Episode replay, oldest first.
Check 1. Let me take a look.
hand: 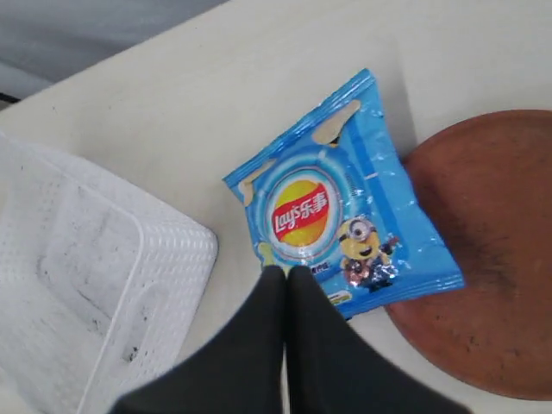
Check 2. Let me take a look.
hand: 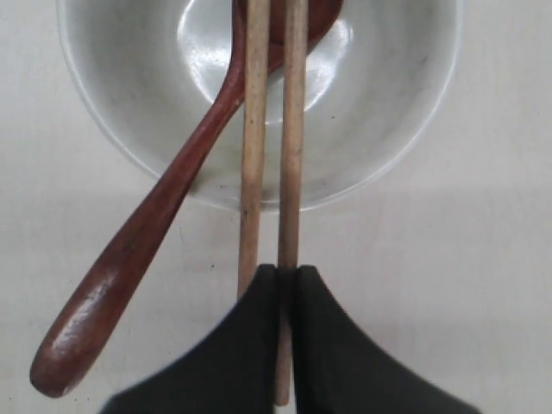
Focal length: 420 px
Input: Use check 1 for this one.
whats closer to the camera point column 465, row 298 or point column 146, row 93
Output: point column 465, row 298
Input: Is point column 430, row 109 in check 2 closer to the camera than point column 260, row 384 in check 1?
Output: No.
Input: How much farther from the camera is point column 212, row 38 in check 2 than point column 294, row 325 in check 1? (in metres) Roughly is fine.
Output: 0.09
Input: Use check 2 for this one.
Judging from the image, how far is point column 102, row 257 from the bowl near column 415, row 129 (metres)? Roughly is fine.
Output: 0.11
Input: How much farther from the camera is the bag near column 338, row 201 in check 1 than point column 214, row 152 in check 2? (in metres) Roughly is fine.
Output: 0.09
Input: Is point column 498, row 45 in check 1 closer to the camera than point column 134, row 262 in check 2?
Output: No.
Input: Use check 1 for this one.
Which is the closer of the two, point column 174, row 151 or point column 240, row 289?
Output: point column 240, row 289
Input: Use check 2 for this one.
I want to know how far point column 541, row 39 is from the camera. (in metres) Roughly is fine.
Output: 0.20
